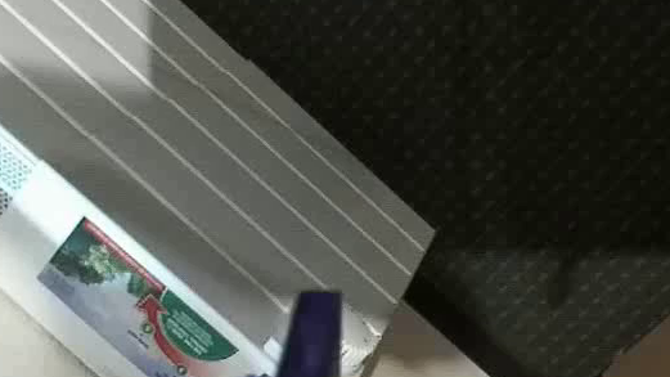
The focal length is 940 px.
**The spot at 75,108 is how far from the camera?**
About 32.7in from the camera.

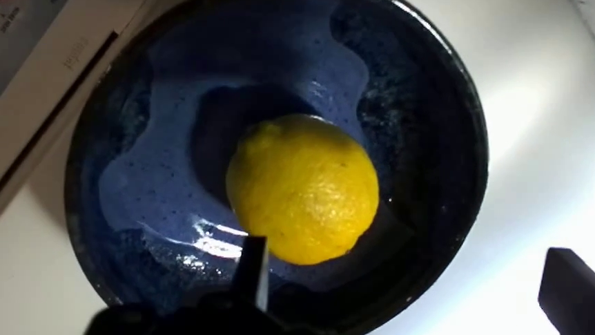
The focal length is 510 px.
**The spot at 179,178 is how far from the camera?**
About 10.0in from the camera.

